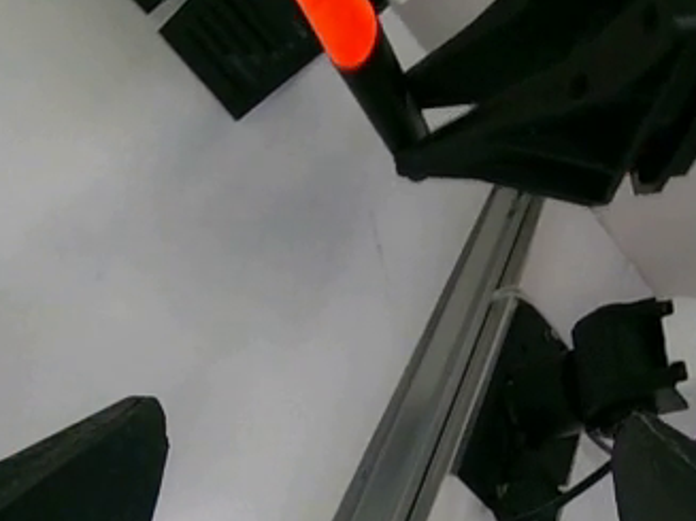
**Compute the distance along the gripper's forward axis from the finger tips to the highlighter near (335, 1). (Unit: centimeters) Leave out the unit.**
14

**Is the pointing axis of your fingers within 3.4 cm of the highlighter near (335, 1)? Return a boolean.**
True

